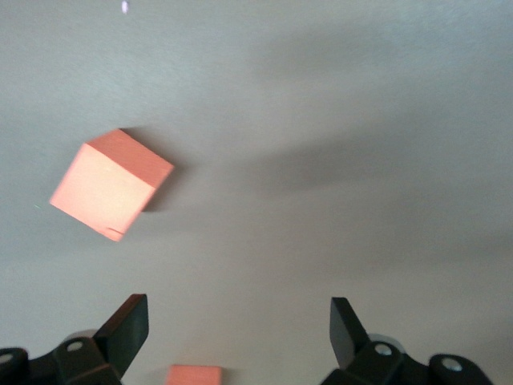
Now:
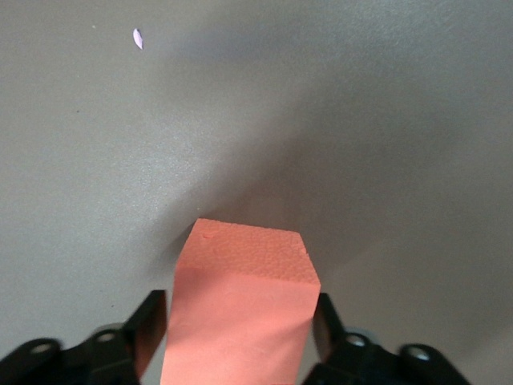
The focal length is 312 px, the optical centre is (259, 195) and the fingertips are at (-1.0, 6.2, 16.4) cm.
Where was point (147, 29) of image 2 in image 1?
[134, 3]
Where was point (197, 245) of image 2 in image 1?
[104, 140]
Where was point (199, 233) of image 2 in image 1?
[111, 136]
